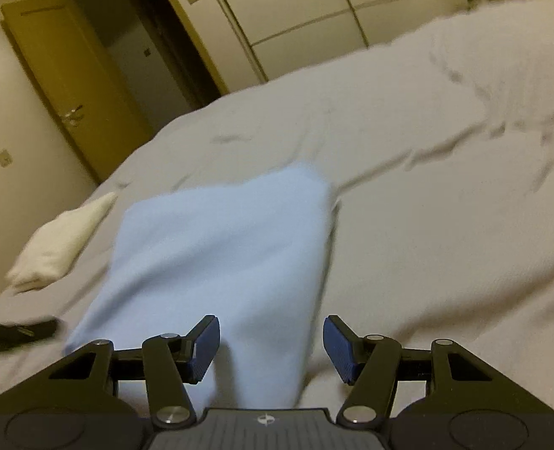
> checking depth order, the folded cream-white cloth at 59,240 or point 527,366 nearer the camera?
point 527,366
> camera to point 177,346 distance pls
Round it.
10cm
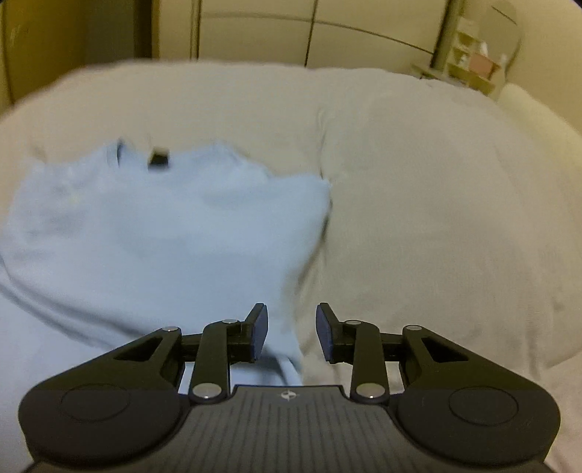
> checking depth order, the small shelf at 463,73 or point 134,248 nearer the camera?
point 134,248
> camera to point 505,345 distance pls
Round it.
17cm
